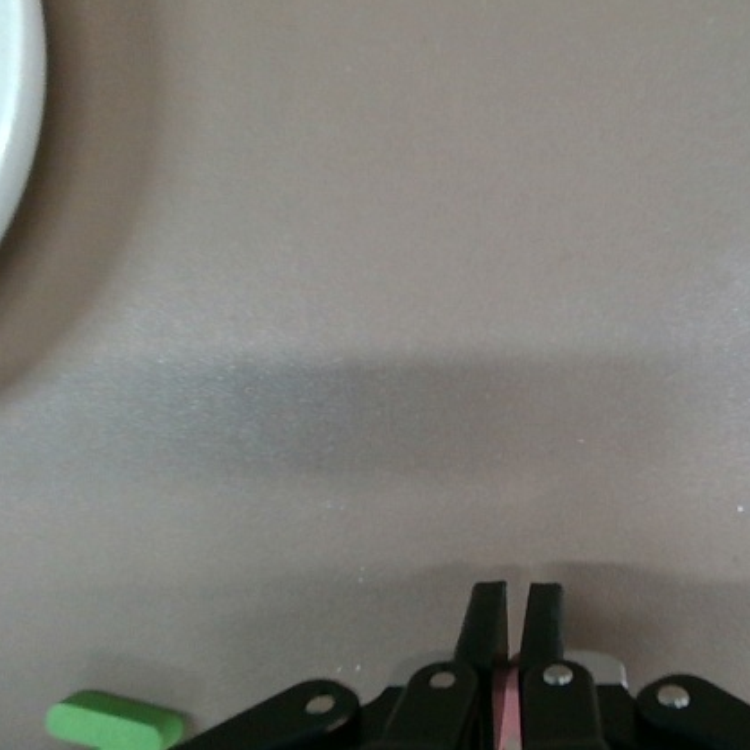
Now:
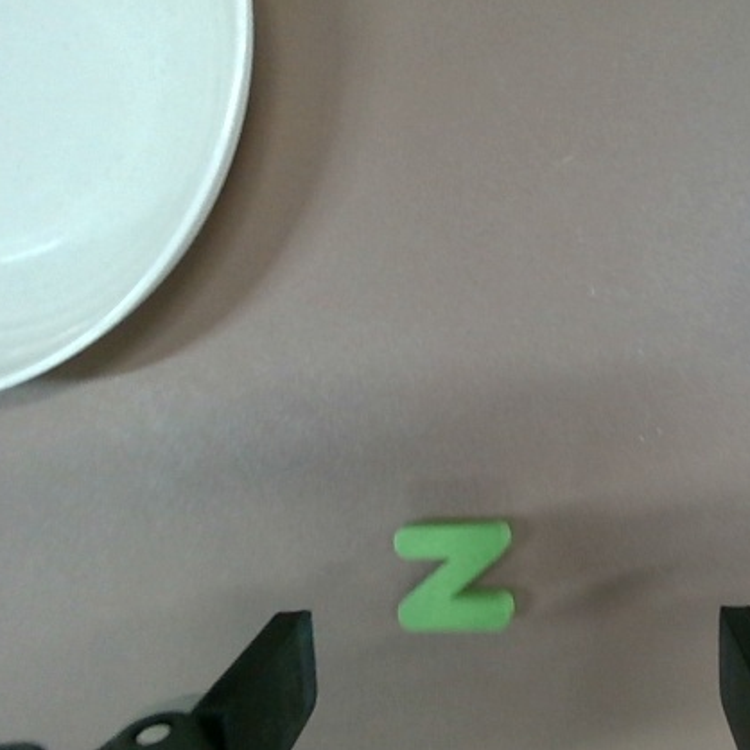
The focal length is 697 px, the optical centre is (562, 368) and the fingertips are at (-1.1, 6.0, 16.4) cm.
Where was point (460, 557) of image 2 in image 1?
out of view
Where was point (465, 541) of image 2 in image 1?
[120, 735]
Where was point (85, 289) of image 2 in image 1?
out of view
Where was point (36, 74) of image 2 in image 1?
out of view
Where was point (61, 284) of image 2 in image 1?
out of view
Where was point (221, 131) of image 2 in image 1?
out of view
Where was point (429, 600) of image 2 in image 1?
out of view
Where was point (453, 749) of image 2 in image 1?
out of view
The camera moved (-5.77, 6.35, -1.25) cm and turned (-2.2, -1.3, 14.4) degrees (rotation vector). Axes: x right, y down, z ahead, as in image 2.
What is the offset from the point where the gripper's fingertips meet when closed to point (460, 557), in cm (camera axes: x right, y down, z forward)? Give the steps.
In image 1: out of view, so can't triangulate
Depth ~ 19.5 cm
Right of the camera = (x - centre x) * depth / focal length = (460 - 562) * 19.5 / 697 = -2.9 cm
Down from the camera = (y - centre y) * depth / focal length = (557 - 368) * 19.5 / 697 = 5.3 cm
From the fingertips = (right, down, depth) - fingertips = (-2.9, 5.3, 19.5) - (-1.1, 6.0, 16.4) = (-1.8, -0.7, 3.1) cm
Between the fingers? no
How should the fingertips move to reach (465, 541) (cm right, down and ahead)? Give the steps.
In image 1: (120, 735)
Lens distortion: small
With the camera's turn undone = (120, 735) rotated by (2.2, 1.3, -14.4) degrees = (249, 790)
Disparity in y = 790 - 541 = 249 px
Pixels from centre = 790 - 368 = 422 px
Depth = (focal length * move down - pixels from centre * move ahead) / disparity = (697 * 6.35 - 422 * (-1.25)) / 249 = (4425.95 - (-527.5)) / 249 = 4953.45 / 249 = 19.9 cm
Right of the camera = (x - centre x) * depth / focal length = (465 - 562) * 19.9 / 697 = -2.8 cm
Down from the camera = (y - centre y) * depth / focal length = (541 - 368) * 19.9 / 697 = 4.9 cm
From the fingertips = (right, down, depth) - fingertips = (-2.8, 4.9, 19.9) - (-1.1, 6.0, 16.4) = (-1.7, -1.1, 3.5) cm
Between the fingers? no
